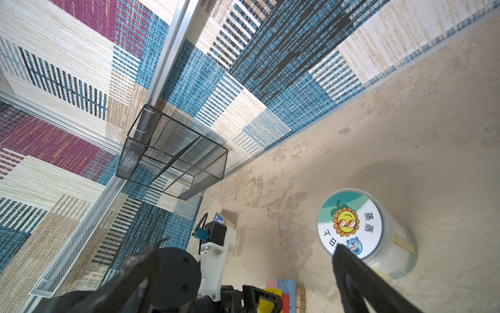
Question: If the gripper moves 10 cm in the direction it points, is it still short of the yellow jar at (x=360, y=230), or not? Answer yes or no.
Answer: no

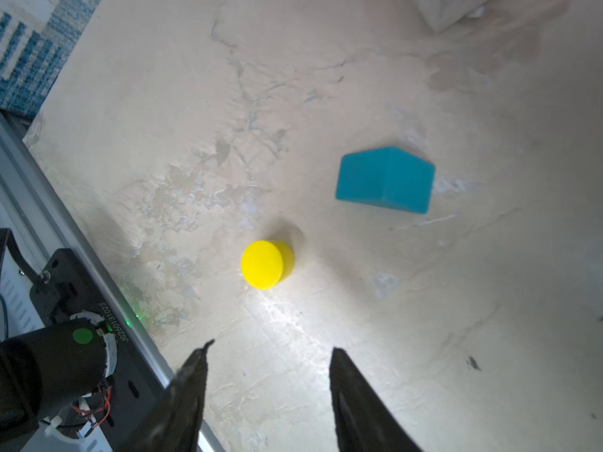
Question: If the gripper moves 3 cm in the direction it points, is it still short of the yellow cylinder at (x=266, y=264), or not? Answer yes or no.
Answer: yes

